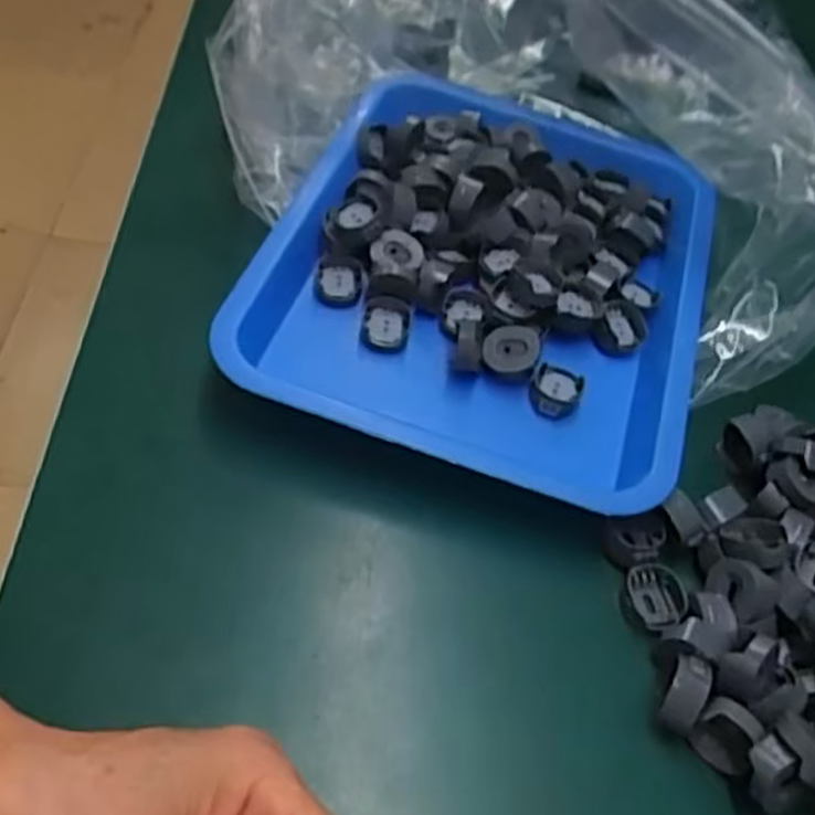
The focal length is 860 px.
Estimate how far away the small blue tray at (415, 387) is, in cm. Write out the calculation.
Endpoints: (223, 301), (683, 455)
Real size ~ 26.7 cm
Apparent size = sqrt((683 - 223)**2 + (455 - 301)**2) = 485 px
Distance from the camera = focal length * real size / apparent size = 860 * 26.7 / 485 = 47.3 cm
